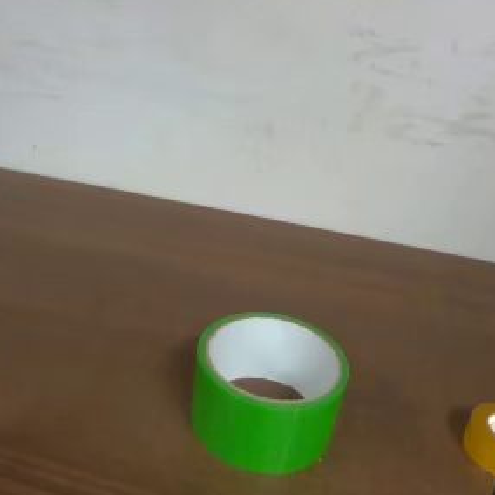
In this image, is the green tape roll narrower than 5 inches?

yes

